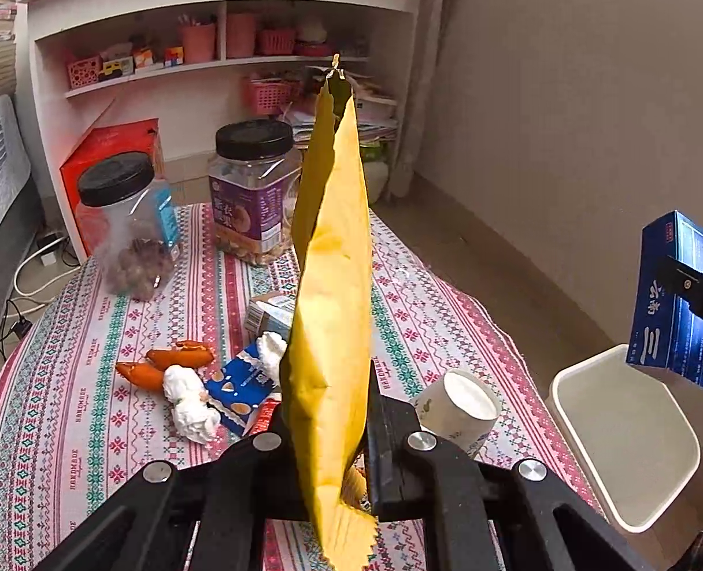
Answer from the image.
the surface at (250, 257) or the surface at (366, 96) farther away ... surface at (366, 96)
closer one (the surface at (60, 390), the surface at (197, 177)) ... surface at (60, 390)
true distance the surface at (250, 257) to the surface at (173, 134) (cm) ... 92.1
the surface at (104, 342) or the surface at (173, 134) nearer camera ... surface at (104, 342)
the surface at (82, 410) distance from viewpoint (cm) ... 26.0
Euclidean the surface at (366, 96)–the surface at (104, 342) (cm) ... 89.1
